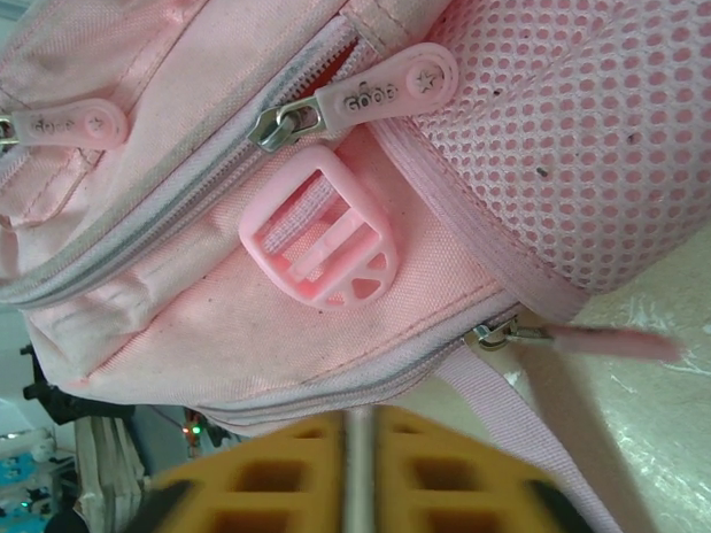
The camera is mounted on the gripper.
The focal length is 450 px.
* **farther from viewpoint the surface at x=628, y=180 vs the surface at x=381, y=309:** the surface at x=381, y=309
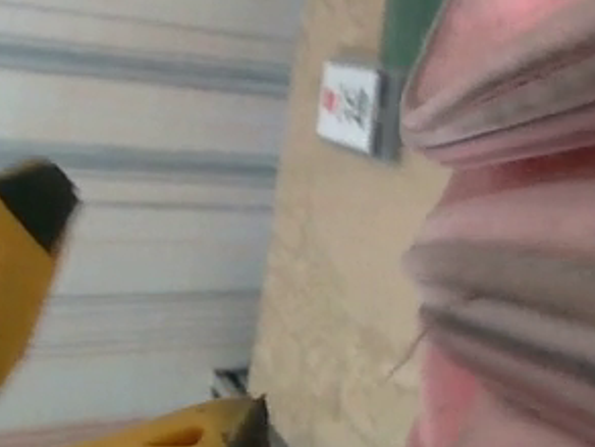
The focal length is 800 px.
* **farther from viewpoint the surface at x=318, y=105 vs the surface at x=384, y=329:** the surface at x=318, y=105
